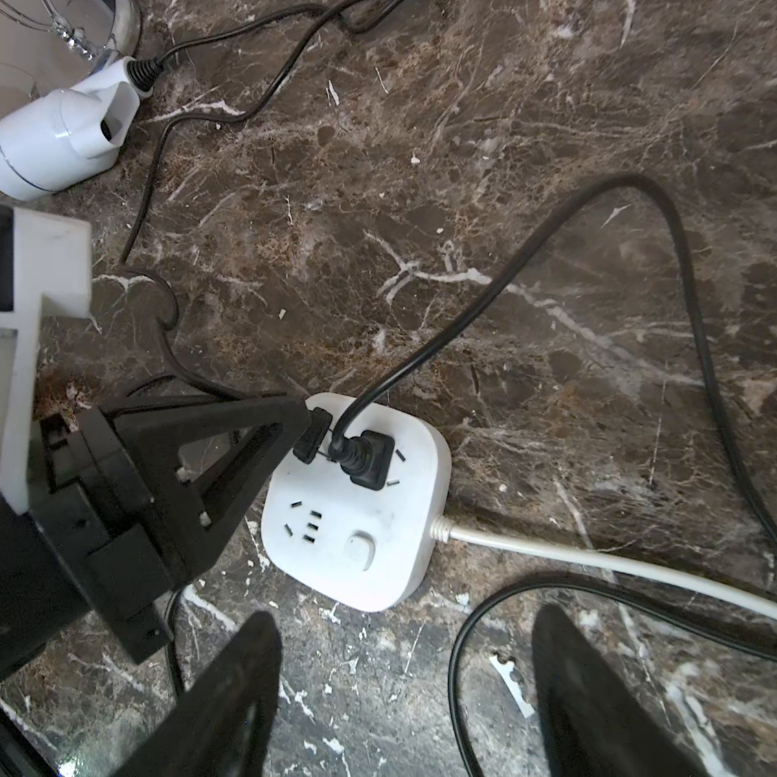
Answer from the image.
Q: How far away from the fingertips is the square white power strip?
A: 13.5cm.
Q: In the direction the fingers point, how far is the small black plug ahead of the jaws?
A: 12.3cm.
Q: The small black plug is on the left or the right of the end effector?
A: Left.
